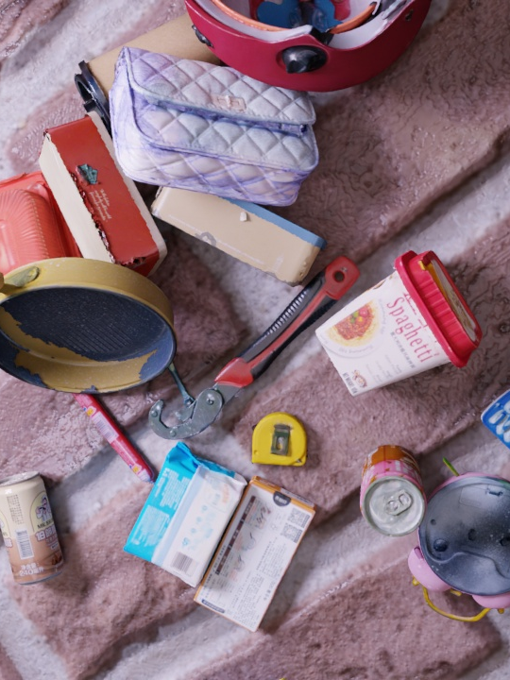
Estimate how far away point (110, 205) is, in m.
0.84
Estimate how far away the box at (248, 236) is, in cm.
87.0
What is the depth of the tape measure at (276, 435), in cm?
90.9
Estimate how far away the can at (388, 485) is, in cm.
82.7
